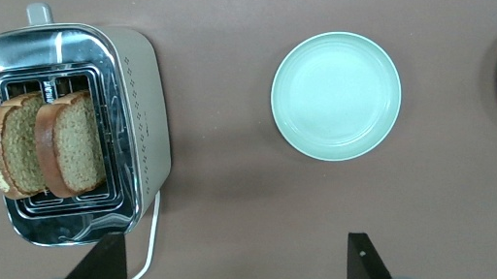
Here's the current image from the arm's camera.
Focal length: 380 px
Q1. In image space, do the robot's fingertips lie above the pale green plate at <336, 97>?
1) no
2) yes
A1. 1

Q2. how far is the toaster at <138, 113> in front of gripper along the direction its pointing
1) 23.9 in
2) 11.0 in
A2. 2

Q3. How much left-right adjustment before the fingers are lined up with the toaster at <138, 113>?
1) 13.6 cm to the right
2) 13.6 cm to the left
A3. 2

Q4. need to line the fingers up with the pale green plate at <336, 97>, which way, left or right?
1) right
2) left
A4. 1

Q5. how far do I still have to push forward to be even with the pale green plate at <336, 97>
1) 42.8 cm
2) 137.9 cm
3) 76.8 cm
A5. 1

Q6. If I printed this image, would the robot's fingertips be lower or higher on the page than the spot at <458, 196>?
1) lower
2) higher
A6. 1

